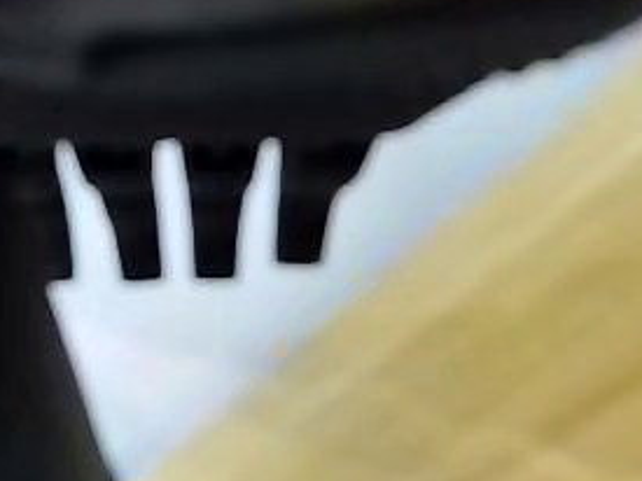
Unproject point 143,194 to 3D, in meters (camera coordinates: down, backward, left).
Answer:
(-0.008, -0.123, 0.032)

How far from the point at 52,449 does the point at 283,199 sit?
6.8 cm

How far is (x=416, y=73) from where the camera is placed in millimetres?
65

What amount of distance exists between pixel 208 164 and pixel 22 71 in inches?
2.94

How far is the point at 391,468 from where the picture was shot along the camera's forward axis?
25.3 centimetres

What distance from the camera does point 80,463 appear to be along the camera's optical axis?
0.071 metres

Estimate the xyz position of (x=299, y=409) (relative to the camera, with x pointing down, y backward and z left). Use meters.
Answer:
(0.067, -0.277, 0.009)

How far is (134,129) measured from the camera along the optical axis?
6.6cm

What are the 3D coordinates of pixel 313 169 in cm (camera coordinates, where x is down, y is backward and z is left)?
(-1.2, -11.7, 0.2)

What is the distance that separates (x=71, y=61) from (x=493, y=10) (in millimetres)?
34

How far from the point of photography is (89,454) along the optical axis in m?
0.074

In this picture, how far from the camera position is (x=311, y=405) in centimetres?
27.4

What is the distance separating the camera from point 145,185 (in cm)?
11.9

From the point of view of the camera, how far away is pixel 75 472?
0.070 meters

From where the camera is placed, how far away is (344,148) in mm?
114
